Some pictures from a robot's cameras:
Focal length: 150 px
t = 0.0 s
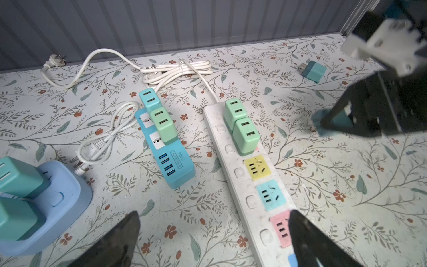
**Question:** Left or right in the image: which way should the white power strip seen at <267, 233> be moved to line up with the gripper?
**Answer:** left

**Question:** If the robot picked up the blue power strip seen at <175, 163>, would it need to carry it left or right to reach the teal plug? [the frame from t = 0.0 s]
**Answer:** right

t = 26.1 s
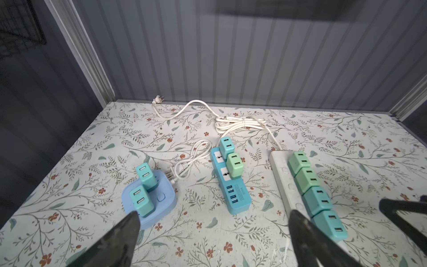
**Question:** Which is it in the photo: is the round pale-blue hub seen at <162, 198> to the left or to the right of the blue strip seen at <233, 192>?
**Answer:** left

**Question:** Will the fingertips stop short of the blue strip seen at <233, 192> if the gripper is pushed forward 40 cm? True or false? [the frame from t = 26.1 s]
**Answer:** False

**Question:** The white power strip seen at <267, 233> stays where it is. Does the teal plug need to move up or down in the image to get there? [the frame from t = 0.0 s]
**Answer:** down

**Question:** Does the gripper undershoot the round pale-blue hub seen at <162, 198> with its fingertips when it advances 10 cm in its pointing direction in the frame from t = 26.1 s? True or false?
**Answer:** True

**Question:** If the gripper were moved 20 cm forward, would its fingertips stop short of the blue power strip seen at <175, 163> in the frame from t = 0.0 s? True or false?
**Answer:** False

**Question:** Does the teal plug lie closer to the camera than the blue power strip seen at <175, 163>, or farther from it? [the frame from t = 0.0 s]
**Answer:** farther

